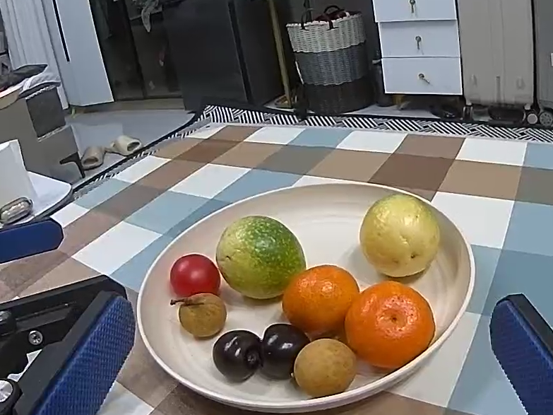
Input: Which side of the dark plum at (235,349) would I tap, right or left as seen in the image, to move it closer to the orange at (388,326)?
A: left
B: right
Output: A: left
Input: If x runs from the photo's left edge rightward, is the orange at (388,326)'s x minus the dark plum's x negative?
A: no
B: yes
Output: A: no
